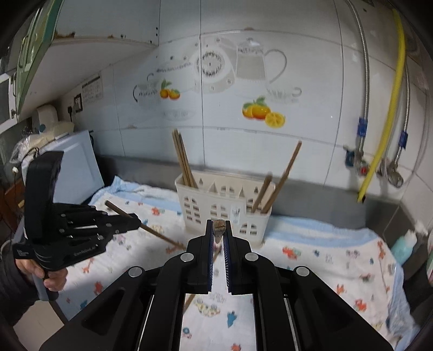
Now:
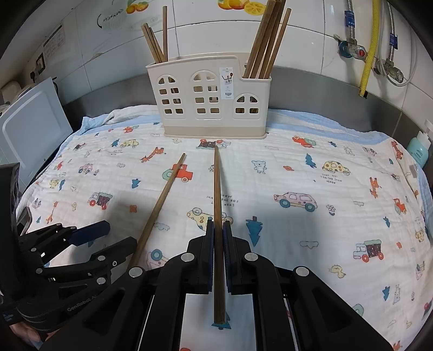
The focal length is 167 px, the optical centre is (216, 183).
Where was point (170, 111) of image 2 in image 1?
[191, 219]
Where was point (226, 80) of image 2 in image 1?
[235, 213]
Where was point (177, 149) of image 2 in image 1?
hidden
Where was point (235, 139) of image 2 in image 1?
hidden
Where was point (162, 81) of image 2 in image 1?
[187, 199]
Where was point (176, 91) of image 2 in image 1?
[197, 209]
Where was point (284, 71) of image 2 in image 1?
[292, 182]
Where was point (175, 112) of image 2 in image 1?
[195, 221]
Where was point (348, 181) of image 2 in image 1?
hidden
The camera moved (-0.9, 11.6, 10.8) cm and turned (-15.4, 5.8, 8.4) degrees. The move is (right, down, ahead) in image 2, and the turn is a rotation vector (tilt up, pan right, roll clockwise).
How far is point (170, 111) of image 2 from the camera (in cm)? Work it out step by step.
In image 1: (191, 219)
Lens distortion: too large to triangulate
Depth by eye ≈ 26.4 cm
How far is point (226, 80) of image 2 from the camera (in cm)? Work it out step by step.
In image 1: (235, 213)
Lens distortion: too large to triangulate
Depth by eye ≈ 20.3 cm
